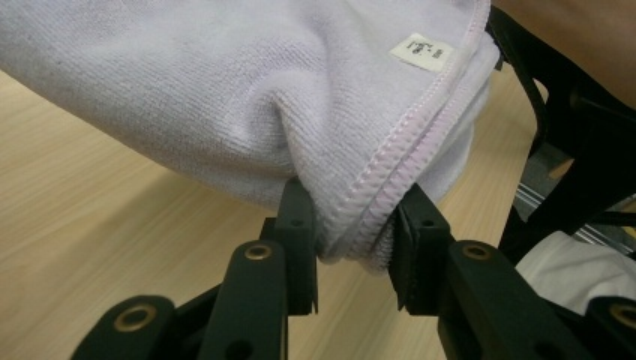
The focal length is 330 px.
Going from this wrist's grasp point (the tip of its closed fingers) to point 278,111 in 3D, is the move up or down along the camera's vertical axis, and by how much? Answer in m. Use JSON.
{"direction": "up", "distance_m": 0.028}

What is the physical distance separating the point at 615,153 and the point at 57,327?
0.589 meters

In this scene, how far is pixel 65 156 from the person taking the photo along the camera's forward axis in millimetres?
240

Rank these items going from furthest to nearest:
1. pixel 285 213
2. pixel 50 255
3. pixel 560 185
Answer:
pixel 560 185 → pixel 50 255 → pixel 285 213

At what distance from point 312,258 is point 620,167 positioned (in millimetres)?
521

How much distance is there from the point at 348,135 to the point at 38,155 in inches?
10.23

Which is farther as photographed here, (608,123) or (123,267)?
(608,123)

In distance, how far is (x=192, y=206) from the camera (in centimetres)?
24.3

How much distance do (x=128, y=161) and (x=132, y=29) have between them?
0.553 feet

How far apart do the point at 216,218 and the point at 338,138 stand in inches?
7.00

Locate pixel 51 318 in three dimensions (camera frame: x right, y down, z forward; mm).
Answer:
(-152, 79, 185)

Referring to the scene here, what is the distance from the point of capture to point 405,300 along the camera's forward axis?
0.266 ft

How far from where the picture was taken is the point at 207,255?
22.5cm

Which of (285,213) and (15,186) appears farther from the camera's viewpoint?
(15,186)

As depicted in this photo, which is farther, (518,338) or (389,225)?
(389,225)

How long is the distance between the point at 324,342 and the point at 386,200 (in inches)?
6.38

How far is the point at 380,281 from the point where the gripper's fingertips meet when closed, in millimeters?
152

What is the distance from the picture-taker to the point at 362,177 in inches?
3.33

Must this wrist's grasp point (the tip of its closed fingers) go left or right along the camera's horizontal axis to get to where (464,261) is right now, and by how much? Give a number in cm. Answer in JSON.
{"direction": "right", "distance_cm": 2.0}

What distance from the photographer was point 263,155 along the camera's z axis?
0.329ft

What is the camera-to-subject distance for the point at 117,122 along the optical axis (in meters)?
0.100

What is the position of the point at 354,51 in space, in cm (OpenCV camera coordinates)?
(1.2, -4.2, 10.5)

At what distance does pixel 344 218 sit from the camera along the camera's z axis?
0.086 meters

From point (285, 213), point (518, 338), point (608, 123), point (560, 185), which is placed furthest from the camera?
point (560, 185)

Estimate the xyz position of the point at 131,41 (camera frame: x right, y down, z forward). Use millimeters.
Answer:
(-60, -45, 104)

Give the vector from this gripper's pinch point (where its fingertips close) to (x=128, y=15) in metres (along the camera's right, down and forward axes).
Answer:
(-0.076, -0.065, 0.000)

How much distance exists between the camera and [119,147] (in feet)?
0.837
